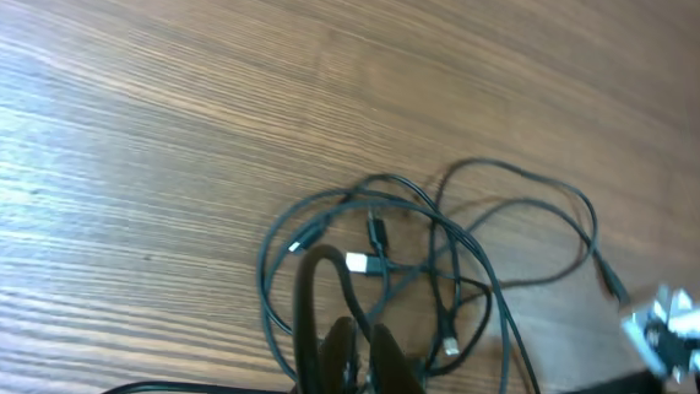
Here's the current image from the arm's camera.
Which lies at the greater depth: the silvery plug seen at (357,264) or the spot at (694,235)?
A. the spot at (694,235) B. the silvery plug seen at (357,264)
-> A
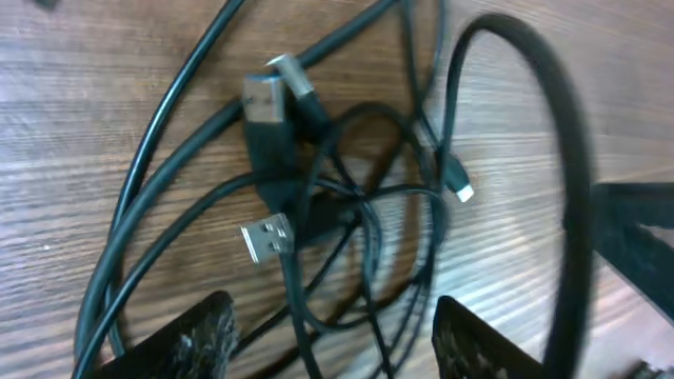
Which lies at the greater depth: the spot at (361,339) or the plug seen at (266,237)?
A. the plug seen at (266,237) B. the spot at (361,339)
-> B
